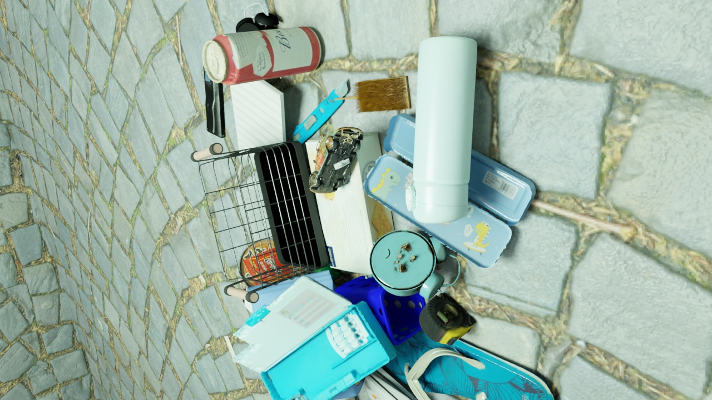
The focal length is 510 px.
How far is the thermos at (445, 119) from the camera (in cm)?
58.5
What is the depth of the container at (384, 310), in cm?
77.6
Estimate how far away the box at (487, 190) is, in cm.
64.7
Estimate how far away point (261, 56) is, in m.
0.685
